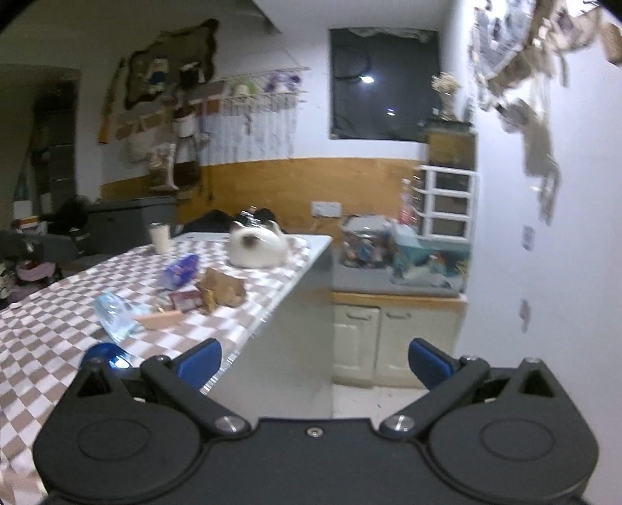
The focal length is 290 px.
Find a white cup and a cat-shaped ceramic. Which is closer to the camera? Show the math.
White cup: pixel (160, 232), depth ≈ 90.5 cm
Cat-shaped ceramic: pixel (253, 246), depth ≈ 75.6 cm
Compare the depths: 75.6 < 90.5
Closer to the camera: cat-shaped ceramic
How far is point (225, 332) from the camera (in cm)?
45.3
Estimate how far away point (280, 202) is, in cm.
177.5
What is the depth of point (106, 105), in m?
1.810
